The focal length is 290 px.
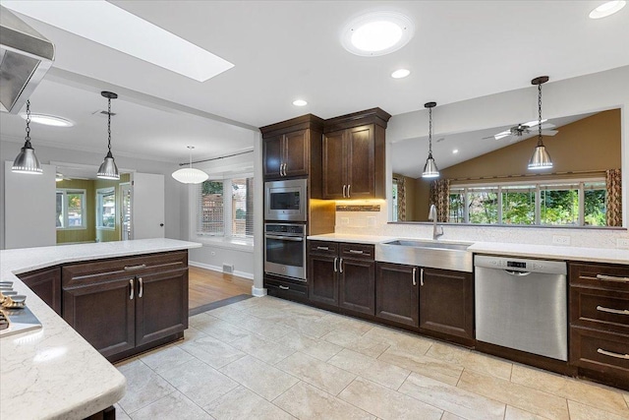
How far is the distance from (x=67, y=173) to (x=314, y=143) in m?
7.03

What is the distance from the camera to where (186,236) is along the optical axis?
268 inches

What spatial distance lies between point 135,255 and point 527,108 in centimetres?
388

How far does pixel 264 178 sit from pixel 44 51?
3.30 m

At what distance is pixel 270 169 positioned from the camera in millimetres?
4109

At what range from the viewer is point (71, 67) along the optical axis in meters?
2.33

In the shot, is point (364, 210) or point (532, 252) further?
point (364, 210)

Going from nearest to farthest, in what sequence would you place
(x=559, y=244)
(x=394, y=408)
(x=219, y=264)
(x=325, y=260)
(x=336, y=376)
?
1. (x=394, y=408)
2. (x=336, y=376)
3. (x=559, y=244)
4. (x=325, y=260)
5. (x=219, y=264)

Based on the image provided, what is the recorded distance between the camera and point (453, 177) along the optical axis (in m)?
4.94

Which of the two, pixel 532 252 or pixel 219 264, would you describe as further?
pixel 219 264

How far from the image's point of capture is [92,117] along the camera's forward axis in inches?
147

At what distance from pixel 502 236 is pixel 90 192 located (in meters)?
11.2

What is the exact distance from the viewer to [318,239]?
3.58 m

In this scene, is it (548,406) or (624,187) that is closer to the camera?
(548,406)

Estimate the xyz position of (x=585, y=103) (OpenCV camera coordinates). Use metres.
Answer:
(2.42, -0.95, 2.61)

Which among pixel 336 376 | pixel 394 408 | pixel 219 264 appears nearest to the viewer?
pixel 394 408

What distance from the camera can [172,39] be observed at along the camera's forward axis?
94.7 inches

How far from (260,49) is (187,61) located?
0.82m

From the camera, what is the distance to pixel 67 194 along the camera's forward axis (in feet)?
29.8

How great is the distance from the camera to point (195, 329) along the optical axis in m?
3.07

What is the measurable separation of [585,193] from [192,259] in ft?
22.9

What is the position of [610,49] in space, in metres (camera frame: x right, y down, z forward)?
(2.20, -1.19, 2.17)

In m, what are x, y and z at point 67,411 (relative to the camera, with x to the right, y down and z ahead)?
(-0.49, 0.40, 0.57)
